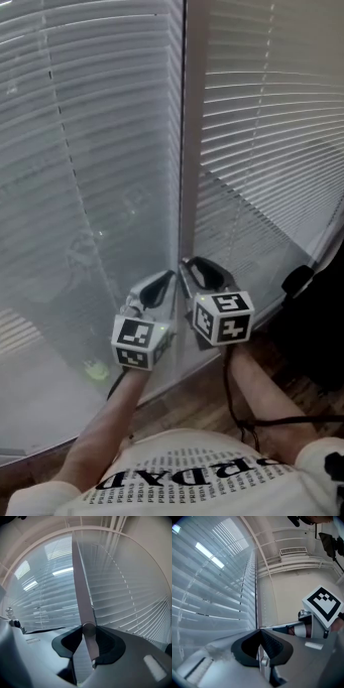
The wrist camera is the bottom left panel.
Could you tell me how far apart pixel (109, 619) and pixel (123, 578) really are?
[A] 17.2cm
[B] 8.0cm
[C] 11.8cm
[A] 17.2cm

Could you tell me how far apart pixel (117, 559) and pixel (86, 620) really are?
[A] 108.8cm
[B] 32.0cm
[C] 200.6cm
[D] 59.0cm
[B] 32.0cm

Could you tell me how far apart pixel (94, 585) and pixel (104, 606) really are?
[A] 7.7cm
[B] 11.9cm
[A] 7.7cm

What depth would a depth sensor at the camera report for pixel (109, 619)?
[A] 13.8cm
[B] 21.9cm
[A] 13.8cm

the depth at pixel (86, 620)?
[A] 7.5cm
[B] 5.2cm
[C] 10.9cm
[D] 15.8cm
[C] 10.9cm

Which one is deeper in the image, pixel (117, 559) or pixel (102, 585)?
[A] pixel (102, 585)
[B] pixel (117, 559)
[B] pixel (117, 559)

